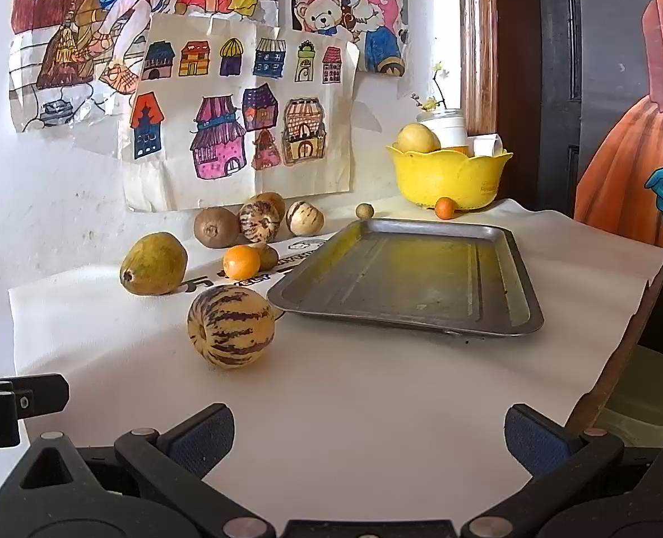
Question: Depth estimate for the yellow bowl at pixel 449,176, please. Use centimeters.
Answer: approximately 60.3cm

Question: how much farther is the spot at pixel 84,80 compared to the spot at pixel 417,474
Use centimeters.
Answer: approximately 23.4cm

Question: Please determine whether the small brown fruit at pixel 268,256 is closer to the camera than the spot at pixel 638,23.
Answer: yes

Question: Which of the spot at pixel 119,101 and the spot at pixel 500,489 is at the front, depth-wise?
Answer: the spot at pixel 500,489

